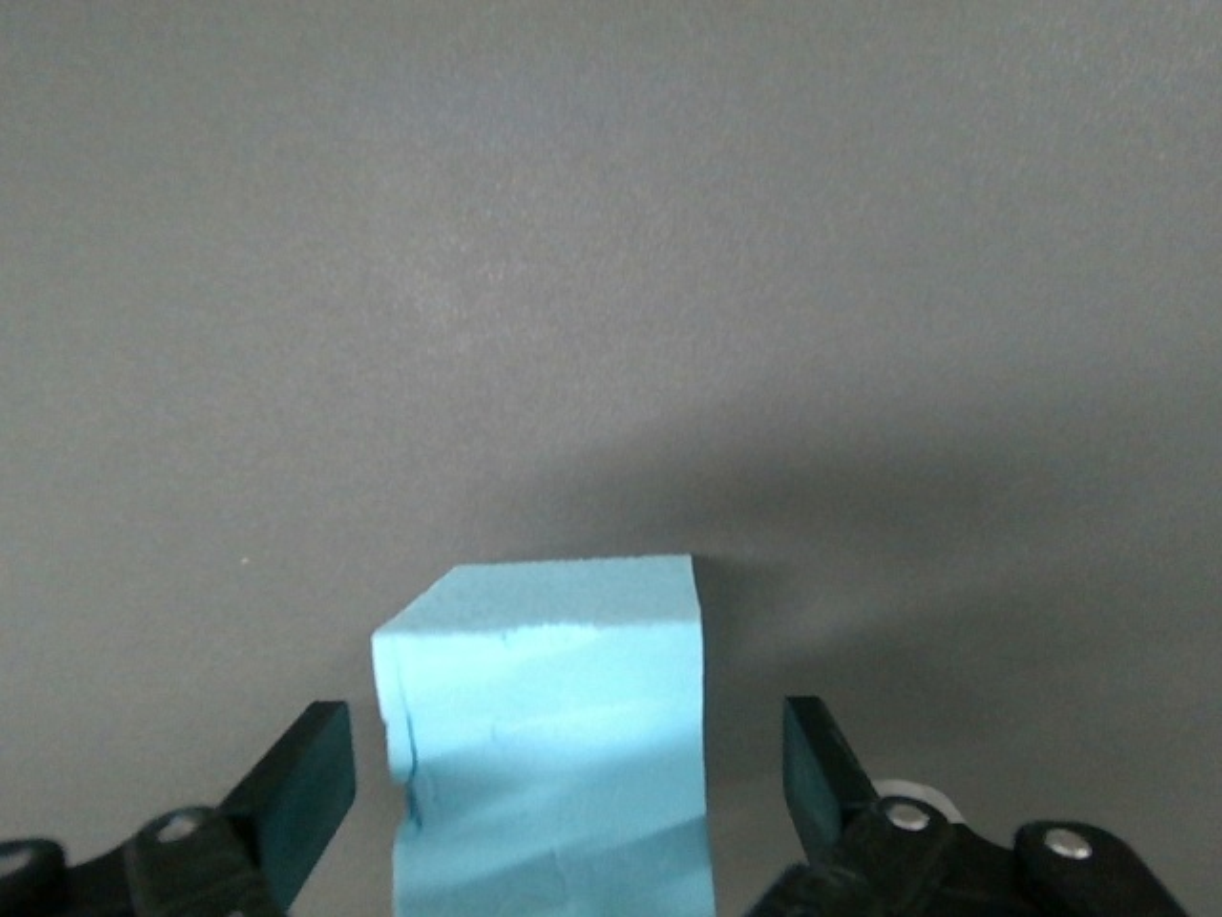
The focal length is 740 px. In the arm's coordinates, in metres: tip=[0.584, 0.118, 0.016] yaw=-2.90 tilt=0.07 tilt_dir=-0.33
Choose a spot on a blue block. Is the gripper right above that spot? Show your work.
Blue block: pixel (550, 738)
Where the gripper would land: (570, 746)
Gap right in the picture: about 0.001 m
Gap up in the picture: about 0.018 m
Picture right, in the arm's axes = (cos(yaw), sin(yaw)) = (cos(-2.90), sin(-2.90)) = (-0.971, -0.239)
Picture up, in the arm's axes = (-sin(yaw), cos(yaw)) = (0.239, -0.971)
Move = gap right * picture right + gap up * picture up = 0.001 * (-0.971, -0.239) + 0.018 * (0.239, -0.971) = (0.003, -0.018) m
Target = tip + move = (0.584, 0.118) + (0.003, -0.018) = (0.587, 0.100) m
Distance to move = sqrt(0.003^2 + (-0.018)^2) = 0.018 m
Lined up (within 0.02 m)? 0.018 < 0.02, so yes
